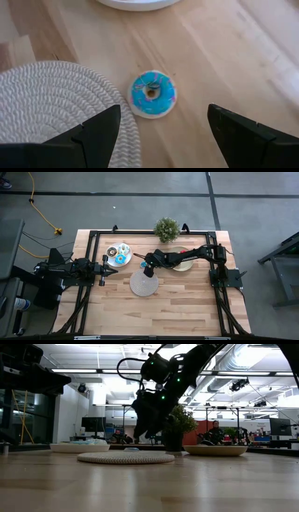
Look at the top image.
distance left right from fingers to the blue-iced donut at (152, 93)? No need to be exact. left: 1 centimetre
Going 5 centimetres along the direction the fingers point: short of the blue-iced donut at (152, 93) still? no
